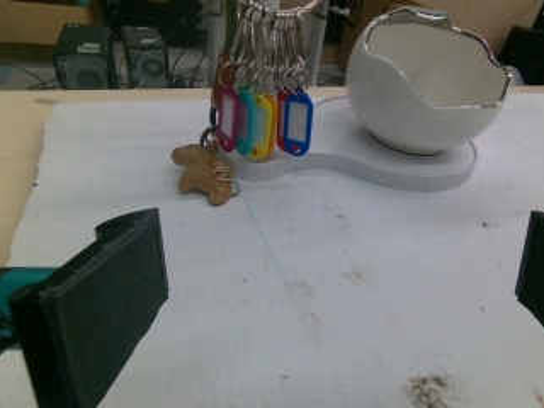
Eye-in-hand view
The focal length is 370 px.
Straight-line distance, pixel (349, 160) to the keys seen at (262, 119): 0.09m.
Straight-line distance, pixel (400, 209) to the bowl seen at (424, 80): 0.16m.
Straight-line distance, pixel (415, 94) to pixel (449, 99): 0.11m.
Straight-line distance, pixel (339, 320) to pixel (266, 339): 0.04m.
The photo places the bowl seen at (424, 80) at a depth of 0.36m.
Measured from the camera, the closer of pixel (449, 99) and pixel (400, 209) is pixel (400, 209).
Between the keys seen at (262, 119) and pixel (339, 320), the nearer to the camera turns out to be pixel (339, 320).
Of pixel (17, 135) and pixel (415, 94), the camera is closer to pixel (415, 94).
